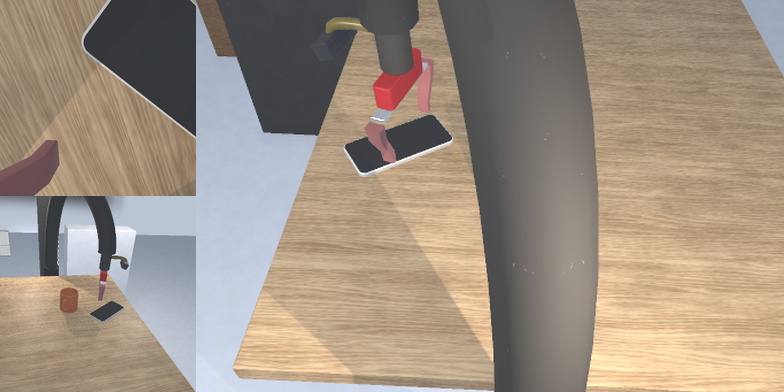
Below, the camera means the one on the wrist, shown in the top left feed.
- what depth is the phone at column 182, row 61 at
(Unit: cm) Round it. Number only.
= 18
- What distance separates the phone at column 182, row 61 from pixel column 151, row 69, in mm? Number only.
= 24
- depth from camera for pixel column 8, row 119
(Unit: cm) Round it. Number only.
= 22
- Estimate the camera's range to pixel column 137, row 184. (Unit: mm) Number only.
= 230
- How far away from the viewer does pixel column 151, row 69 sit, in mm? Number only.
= 186
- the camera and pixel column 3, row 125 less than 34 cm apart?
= Yes
